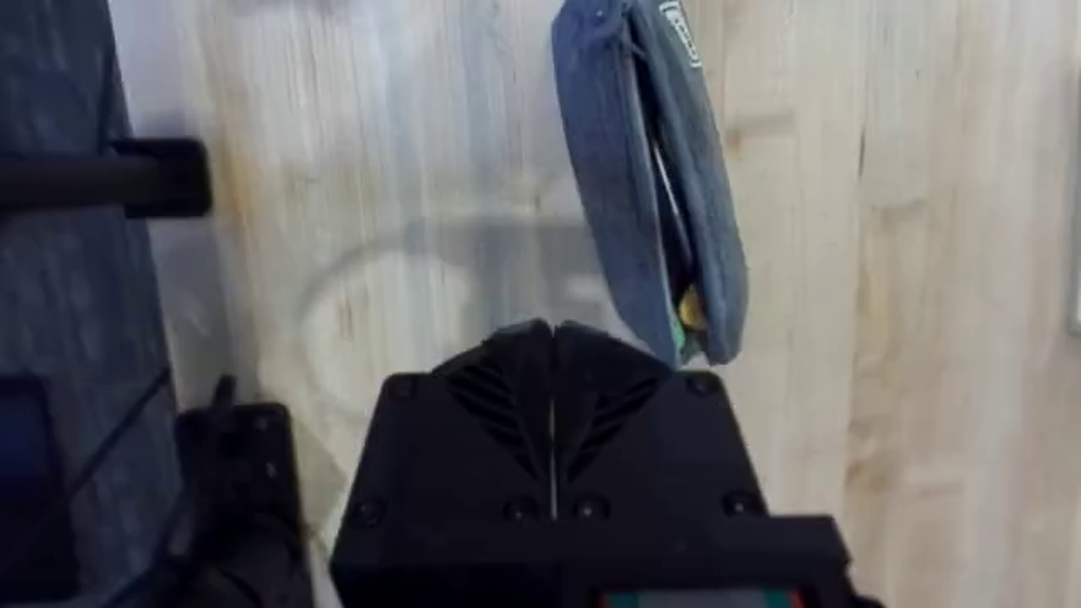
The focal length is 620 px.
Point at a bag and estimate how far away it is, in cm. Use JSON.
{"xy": [651, 188], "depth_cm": 30.3}
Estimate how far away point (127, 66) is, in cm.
35.7
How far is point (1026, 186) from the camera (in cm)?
40.8
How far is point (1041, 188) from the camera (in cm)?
40.9
